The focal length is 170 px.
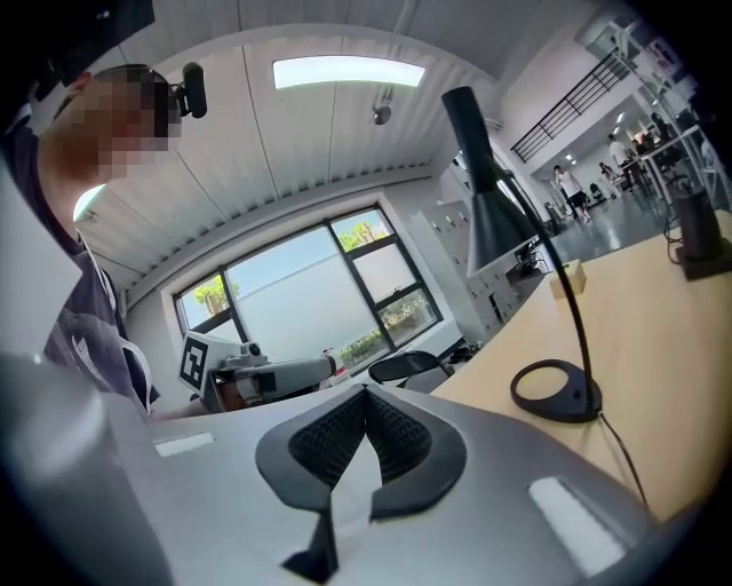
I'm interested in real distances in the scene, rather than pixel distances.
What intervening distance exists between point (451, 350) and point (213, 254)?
3362mm

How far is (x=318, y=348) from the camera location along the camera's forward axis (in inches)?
82.92

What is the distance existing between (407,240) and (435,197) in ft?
3.450

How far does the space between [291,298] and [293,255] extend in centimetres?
60.2

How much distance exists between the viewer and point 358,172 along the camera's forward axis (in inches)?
85.12

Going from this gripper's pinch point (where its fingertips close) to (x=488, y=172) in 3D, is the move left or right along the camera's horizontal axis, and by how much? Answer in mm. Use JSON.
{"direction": "right", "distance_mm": 177}

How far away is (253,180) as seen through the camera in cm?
145.2

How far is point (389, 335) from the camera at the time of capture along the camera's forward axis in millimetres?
2326

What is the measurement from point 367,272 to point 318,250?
77.3 centimetres

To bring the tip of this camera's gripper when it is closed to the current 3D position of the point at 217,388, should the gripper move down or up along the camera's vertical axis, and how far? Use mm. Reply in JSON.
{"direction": "down", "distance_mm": 38}

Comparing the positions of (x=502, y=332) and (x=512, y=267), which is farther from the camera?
(x=512, y=267)

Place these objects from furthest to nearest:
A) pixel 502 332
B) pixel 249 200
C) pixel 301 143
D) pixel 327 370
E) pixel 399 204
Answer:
1. pixel 399 204
2. pixel 249 200
3. pixel 301 143
4. pixel 502 332
5. pixel 327 370

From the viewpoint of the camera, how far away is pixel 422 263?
240.0cm

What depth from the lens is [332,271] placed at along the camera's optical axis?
7.679 ft

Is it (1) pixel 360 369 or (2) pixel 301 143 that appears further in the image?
(1) pixel 360 369

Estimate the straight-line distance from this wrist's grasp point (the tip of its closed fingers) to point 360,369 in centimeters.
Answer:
220.9

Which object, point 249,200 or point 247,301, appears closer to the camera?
point 249,200

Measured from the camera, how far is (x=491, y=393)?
0.326m

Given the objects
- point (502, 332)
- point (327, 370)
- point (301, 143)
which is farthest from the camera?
point (301, 143)

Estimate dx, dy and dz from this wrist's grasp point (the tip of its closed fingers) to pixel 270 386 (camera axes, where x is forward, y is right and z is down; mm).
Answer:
(33, -82, 30)

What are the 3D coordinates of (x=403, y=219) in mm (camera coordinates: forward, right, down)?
(2360, 549, -1146)

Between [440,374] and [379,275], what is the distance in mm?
1642

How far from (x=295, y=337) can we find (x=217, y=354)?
2108 millimetres

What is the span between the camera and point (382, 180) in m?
2.327

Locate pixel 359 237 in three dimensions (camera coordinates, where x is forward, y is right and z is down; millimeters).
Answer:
(2512, -87, -907)

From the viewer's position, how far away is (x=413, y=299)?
254.9 cm

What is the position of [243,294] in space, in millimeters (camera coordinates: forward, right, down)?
(2036, -1637, -43)
